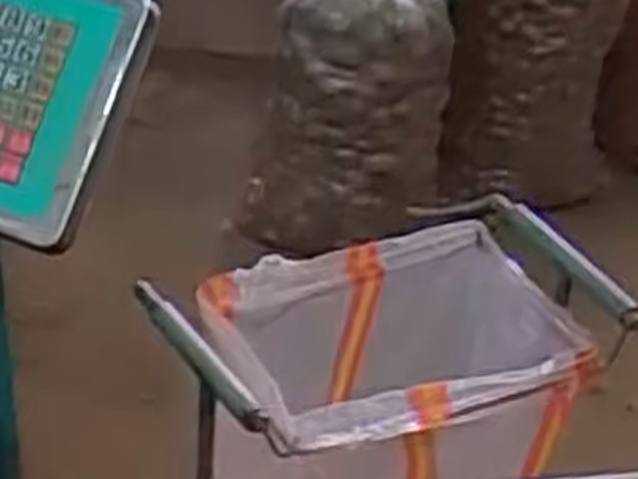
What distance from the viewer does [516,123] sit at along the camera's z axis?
1971mm

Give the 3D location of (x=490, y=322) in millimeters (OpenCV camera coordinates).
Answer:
(146, 70, 1034)

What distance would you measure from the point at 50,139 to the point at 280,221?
1307mm

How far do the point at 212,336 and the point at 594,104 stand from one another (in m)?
1.20

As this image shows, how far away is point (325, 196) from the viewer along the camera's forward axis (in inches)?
75.05

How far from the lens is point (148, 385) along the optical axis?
1.76 metres

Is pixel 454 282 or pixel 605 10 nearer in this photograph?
pixel 454 282

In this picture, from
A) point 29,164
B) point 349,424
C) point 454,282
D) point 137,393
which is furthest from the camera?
point 137,393

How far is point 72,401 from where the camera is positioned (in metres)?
1.83

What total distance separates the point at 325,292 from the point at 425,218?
0.12 meters

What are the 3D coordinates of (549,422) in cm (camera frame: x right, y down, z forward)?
(18.8, 14.9, 99.1)

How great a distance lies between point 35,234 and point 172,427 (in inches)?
44.76

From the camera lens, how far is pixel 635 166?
2119 millimetres

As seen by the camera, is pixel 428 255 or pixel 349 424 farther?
pixel 428 255

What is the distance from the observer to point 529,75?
74.23 inches

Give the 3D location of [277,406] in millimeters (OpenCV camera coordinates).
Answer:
(-29, 117, 844)

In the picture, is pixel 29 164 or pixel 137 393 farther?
pixel 137 393

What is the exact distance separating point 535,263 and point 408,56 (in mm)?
837

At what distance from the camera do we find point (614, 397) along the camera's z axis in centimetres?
185.7

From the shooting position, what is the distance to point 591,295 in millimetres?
998

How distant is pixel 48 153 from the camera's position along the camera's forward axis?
0.64m

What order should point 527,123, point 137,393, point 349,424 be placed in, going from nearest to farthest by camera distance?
point 349,424 < point 137,393 < point 527,123

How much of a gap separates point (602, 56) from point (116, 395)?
0.90 m
